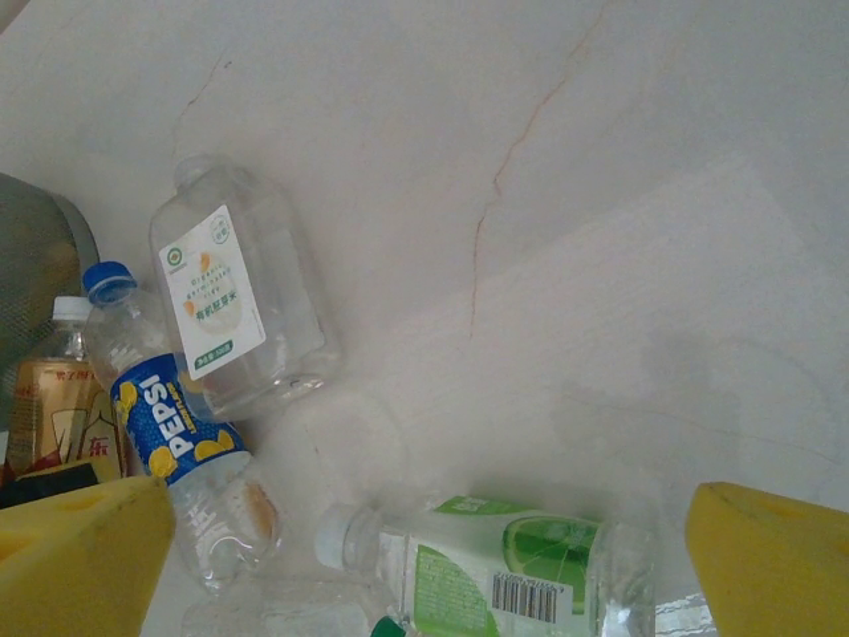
Query: Horizontally speaking, is the white-labelled bottle @ (240,305) between the green-labelled bottle @ (504,564) and the right edge of the image?
Result: no
Query: If the camera image is displayed rotated a half-turn, which side, right or left, would the green-labelled bottle @ (504,564) be on relative to the white-labelled bottle @ (240,305)?
Result: left
Query: Sweeping your gaze down the frame from its upper edge, which would you notice first, the white-labelled bottle @ (240,305) or the green-labelled bottle @ (504,564)?
Result: the white-labelled bottle
